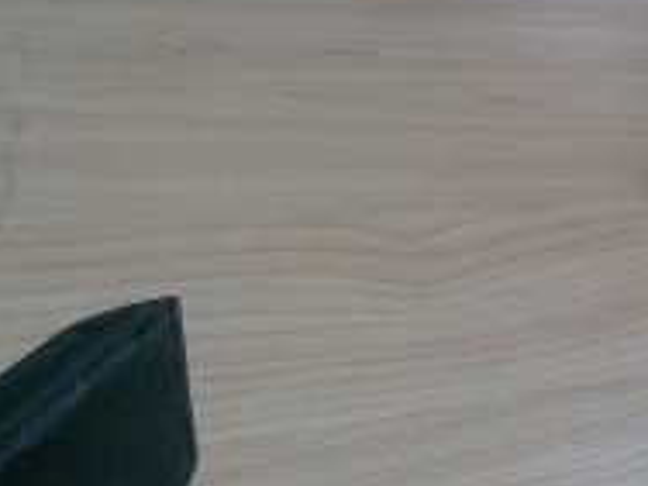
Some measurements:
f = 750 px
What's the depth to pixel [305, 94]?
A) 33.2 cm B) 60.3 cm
A
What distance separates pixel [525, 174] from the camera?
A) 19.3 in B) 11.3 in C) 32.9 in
B
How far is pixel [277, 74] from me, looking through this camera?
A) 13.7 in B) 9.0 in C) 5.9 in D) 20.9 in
A
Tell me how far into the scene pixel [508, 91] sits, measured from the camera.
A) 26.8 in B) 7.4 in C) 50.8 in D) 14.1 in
D
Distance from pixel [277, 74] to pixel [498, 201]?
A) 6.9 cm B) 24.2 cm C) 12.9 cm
C
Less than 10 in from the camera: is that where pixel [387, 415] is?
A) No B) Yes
B
